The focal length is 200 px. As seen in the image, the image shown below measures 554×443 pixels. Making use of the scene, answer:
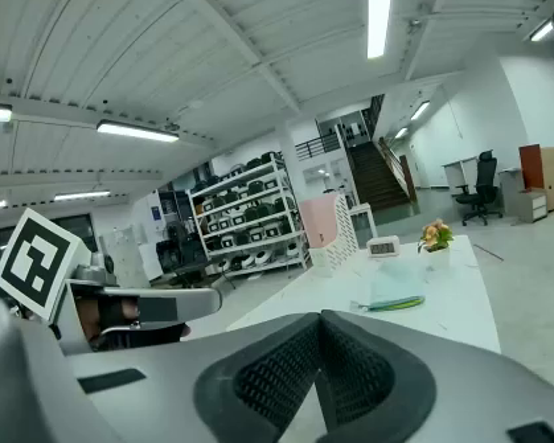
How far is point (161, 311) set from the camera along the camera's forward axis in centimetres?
14.5

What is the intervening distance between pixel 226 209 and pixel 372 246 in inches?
133.47

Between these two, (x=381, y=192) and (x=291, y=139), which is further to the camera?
(x=381, y=192)

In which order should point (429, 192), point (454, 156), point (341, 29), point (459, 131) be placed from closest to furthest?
point (341, 29) < point (459, 131) < point (454, 156) < point (429, 192)

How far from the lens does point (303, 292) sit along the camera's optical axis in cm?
70.5

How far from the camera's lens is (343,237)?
0.84 m

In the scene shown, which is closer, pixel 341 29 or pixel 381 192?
pixel 341 29

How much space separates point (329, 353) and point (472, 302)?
1.450ft

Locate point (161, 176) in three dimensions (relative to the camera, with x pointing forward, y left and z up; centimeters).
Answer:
(446.0, 270.2, 100.3)

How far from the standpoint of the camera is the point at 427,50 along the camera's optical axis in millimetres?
1824

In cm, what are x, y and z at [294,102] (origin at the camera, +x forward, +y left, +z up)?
(303.5, -22.2, 199.0)

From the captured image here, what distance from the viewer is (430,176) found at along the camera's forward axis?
415.9cm

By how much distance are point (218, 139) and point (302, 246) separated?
2808 mm

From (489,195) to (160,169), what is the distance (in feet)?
20.91

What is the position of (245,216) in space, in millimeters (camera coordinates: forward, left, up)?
(3647, 572, 93)

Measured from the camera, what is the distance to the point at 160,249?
4862 millimetres

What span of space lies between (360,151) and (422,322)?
455.9cm

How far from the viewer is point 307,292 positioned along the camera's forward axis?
27.29 inches

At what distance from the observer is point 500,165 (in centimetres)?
188.2

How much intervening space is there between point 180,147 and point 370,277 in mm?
4069

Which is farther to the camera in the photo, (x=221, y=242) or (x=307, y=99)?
(x=221, y=242)

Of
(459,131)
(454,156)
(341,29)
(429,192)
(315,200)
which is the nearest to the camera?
(315,200)

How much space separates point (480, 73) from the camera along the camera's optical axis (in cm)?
162.7
